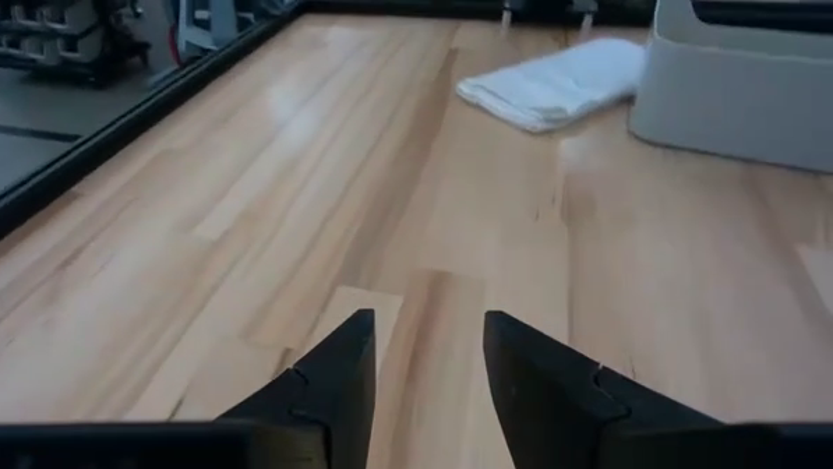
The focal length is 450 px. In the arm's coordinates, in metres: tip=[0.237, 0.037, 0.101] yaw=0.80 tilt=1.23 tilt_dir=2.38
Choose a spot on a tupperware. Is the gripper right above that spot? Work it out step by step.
Tupperware: pixel (741, 84)
Going straight down, the gripper lands: below the image
Gap right in the image ≈ 0.246 m
Gap up in the image ≈ 0.259 m
Image right, in the arm's axes = (cos(yaw), sin(yaw)) = (cos(0.80), sin(0.80)) = (0.697, 0.717)
Image up, in the arm's axes = (-sin(yaw), cos(yaw)) = (-0.717, 0.697)
Move = gap right * image right + gap up * image up = 0.246 * (0.697, 0.717) + 0.259 * (-0.717, 0.697) = (-0.014, 0.357) m
Target = tip + move = (0.237, 0.037) + (-0.014, 0.357) = (0.223, 0.394) m
Distance to move = sqrt((-0.014)^2 + 0.357^2) = 0.357 m
Lined up (within 0.02 m)? 0.357 >= 0.02, so no
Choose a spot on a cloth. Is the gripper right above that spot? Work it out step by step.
Cloth: pixel (553, 81)
Going straight down, the gripper lands: below the image
Gap right in the image ≈ 0.156 m
Gap up in the image ≈ 0.395 m
Image right, in the arm's axes = (cos(yaw), sin(yaw)) = (cos(0.80), sin(0.80)) = (0.697, 0.717)
Image up, in the arm's axes = (-sin(yaw), cos(yaw)) = (-0.717, 0.697)
Move = gap right * image right + gap up * image up = 0.156 * (0.697, 0.717) + 0.395 * (-0.717, 0.697) = (-0.174, 0.387) m
Target = tip + move = (0.237, 0.037) + (-0.174, 0.387) = (0.063, 0.424) m
Distance to move = sqrt((-0.174)^2 + 0.387^2) = 0.424 m
Lined up (within 0.02 m)? 0.424 >= 0.02, so no
